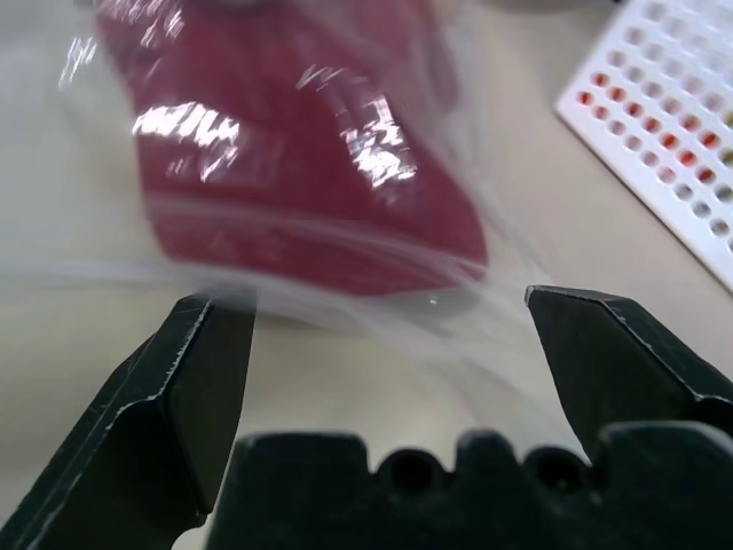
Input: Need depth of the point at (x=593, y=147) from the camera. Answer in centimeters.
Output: approx. 30.4 centimeters
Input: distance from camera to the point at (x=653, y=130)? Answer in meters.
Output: approx. 0.278 meters
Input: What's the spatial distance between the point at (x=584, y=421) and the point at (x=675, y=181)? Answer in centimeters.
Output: approx. 26.2 centimeters
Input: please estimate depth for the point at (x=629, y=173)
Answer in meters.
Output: approx. 0.294 meters
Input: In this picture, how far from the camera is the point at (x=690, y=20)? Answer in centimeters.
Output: approx. 24.4 centimeters
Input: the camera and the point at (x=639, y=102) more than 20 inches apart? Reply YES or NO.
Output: NO
